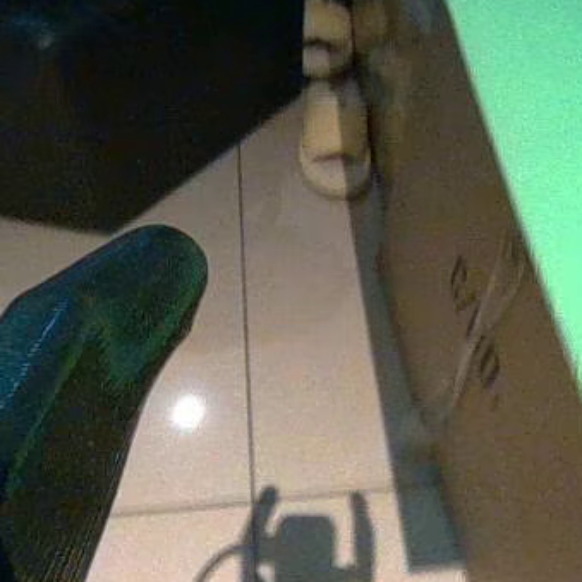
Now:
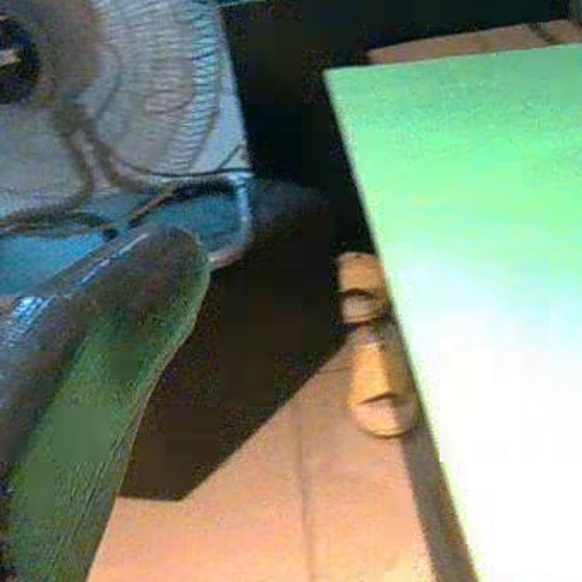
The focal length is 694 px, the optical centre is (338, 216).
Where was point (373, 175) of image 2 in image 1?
out of view
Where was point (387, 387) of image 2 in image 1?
[341, 147]
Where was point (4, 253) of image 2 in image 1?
out of view
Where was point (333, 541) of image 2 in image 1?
[269, 290]
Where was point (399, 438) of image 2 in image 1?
[347, 200]
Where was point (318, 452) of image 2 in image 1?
[260, 202]
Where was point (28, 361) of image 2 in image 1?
on the gripper
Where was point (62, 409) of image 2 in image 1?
on the gripper
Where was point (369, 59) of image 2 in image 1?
out of view
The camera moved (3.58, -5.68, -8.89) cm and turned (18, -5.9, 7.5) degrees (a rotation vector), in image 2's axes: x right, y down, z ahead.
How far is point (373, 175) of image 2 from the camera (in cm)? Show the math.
In image 1: out of view, so can't triangulate
Depth ≈ 53.9 cm
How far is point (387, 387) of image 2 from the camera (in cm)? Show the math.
In image 1: (341, 147)
Lens distortion: small
Without the rotation = (341, 147) rotated by (-18, 5.9, -7.5) degrees = (419, 363)
Disparity in x = 419 - 387 = 32 px
Pixels from centre = 419 - 338 = 81 px
Depth = (focal length × move right - pixels from centre × move ahead) / disparity = (694 × 3.58 - 81 × (-8.89)) / 32 = (2484.52 - (-720.09)) / 32 = 3204.61 / 32 = 100.1 cm
